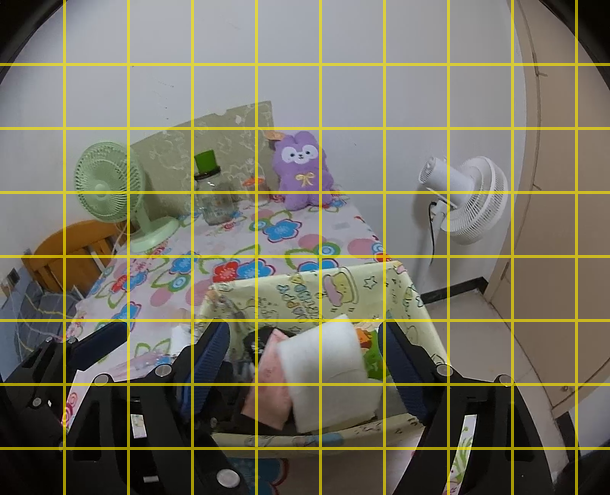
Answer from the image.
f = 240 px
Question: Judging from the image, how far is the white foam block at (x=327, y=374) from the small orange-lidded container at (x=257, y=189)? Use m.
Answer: 0.531m

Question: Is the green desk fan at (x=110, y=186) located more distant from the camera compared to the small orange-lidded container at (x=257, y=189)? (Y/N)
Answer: N

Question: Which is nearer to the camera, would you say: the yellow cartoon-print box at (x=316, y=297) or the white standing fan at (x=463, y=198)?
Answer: the yellow cartoon-print box

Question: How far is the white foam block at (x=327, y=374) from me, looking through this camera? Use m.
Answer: 0.157m

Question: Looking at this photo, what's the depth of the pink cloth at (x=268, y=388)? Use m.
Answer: 0.171m

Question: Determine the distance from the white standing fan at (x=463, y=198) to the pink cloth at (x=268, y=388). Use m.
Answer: 0.677m

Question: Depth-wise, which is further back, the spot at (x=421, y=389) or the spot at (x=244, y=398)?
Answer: the spot at (x=244, y=398)

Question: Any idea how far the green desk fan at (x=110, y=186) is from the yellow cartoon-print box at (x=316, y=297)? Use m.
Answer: 0.521m

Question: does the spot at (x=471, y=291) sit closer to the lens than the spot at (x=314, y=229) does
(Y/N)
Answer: N

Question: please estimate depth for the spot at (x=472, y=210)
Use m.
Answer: 0.507m

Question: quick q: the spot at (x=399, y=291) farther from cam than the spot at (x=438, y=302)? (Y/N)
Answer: N

